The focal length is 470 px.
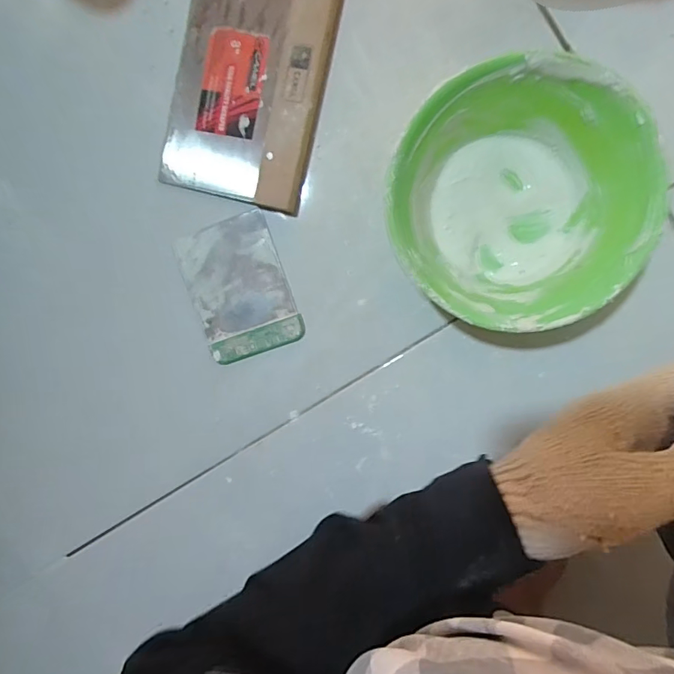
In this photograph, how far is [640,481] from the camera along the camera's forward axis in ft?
0.645

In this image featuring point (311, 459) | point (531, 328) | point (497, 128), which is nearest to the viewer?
point (531, 328)

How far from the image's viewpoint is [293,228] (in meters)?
0.377

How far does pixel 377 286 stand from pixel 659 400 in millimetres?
211

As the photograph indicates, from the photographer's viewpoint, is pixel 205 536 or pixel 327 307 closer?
pixel 327 307

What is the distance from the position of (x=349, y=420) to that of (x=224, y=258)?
0.166 m

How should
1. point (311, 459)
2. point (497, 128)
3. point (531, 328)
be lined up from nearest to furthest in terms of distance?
point (531, 328)
point (497, 128)
point (311, 459)

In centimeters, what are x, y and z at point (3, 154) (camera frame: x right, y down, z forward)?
(-28.2, -15.5, 39.6)

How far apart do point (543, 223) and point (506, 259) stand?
0.036 m

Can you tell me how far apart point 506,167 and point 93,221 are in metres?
0.398

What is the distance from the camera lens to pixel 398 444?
1.260 ft

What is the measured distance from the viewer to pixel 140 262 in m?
0.543

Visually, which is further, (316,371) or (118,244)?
(118,244)

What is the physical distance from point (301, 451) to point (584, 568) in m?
0.234

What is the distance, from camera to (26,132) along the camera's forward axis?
1.375ft

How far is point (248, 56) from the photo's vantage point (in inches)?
14.18

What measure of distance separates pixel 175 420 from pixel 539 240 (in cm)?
46.9

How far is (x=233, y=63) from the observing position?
1.187 ft

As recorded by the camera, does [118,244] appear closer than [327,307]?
No

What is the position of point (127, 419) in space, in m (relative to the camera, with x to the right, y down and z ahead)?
(-0.234, 0.092, 0.523)

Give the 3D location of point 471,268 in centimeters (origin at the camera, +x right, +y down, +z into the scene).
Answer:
(10.3, -5.2, 35.9)

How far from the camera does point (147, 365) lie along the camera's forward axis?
54.6 cm

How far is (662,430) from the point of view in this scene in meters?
0.225
